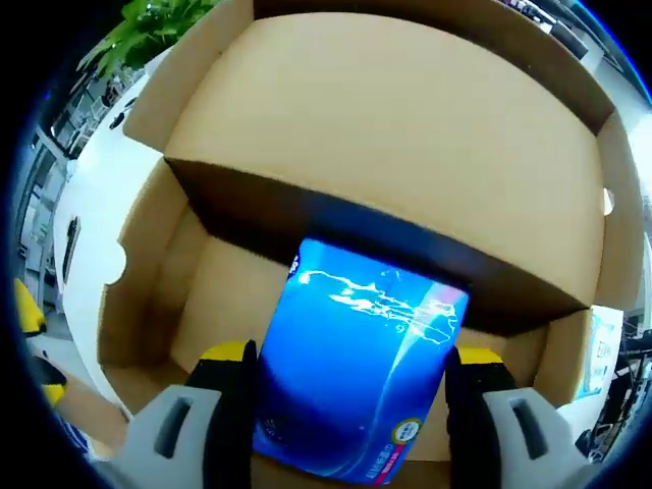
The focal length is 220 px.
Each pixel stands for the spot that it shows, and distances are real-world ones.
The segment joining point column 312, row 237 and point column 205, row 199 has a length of 9.1 centimeters.
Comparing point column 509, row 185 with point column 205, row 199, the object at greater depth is point column 205, row 199.
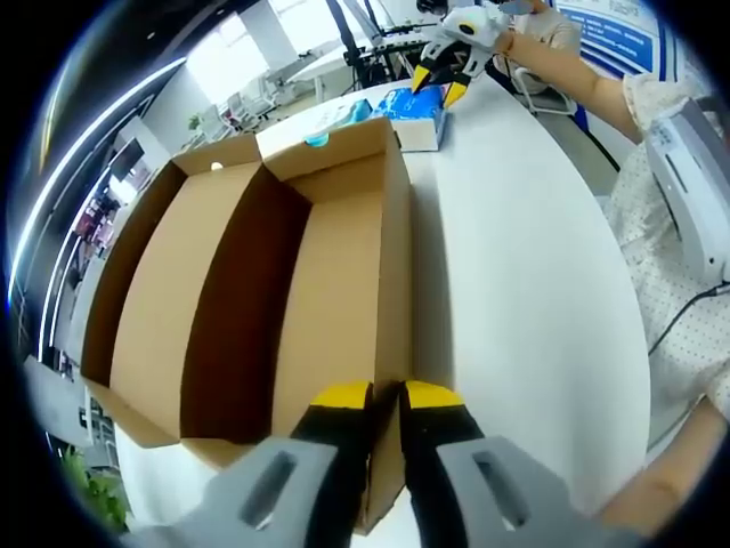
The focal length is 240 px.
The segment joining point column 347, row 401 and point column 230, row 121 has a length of 412.2 centimeters.
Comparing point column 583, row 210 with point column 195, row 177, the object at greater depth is point column 195, row 177.
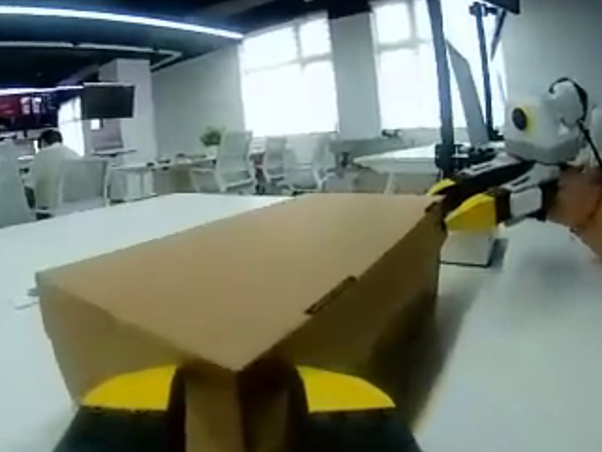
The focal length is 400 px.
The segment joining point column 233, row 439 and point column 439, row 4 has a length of 106.4 centimeters.
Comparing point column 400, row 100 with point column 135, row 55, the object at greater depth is point column 135, row 55.
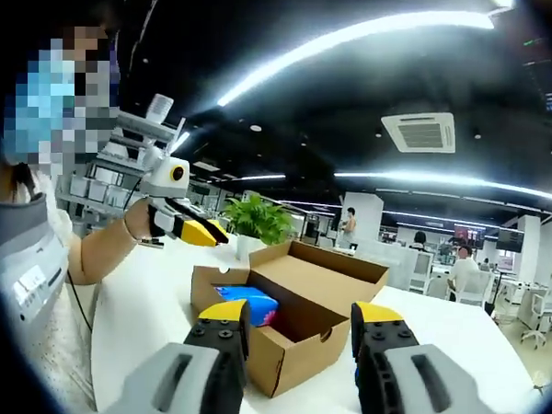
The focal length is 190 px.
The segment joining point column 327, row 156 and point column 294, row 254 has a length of 358.4 centimeters.
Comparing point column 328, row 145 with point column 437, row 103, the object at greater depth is point column 328, row 145.
